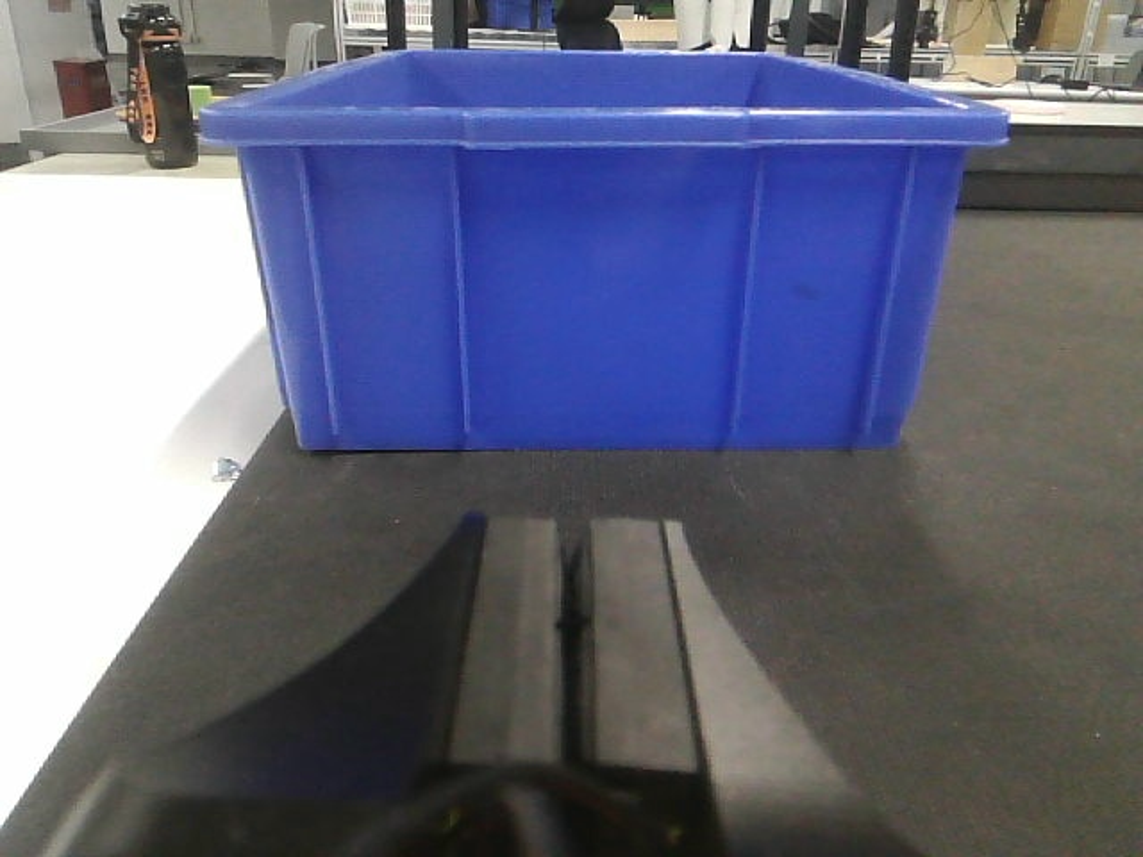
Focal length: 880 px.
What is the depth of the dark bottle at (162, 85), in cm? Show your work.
Real span ~ 8.9 cm
Endpoints: (125, 91), (188, 82)
Span in the image = sqrt((188 - 125)**2 + (91 - 82)**2) = 64 px
Depth = focal length * real span / span in the image = 880 * 8.9 / 64 = 122.4 cm
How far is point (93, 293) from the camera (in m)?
0.761
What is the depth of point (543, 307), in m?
0.416
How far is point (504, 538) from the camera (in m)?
0.113
